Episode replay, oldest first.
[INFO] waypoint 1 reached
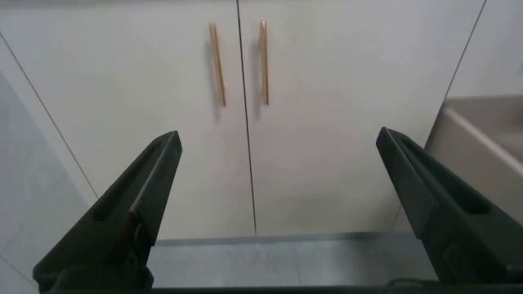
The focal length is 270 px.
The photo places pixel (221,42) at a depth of 44 cm.
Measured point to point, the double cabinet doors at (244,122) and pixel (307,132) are 13 cm apart.
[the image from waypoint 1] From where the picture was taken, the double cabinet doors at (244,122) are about 54 cm away.
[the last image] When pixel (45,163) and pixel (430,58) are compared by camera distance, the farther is pixel (45,163).
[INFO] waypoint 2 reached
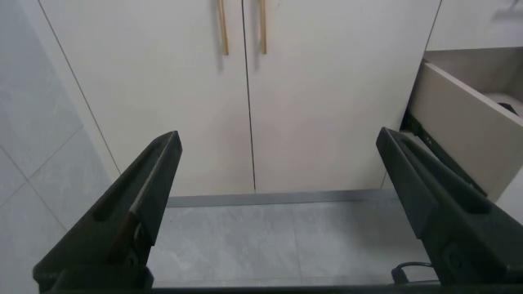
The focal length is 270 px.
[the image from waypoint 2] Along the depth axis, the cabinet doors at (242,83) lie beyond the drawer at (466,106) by 12 cm.
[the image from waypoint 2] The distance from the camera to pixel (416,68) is 61 cm.
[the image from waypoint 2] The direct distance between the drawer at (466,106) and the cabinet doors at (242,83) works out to 45 cm.
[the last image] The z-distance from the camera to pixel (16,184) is 49 cm.
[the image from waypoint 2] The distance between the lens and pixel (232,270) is 78 cm.
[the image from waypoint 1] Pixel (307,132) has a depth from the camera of 56 cm.
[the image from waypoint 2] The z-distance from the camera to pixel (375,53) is 58 cm.
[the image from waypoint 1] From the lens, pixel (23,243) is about 50 cm away.
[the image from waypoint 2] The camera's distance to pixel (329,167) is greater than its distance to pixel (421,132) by 14 cm.
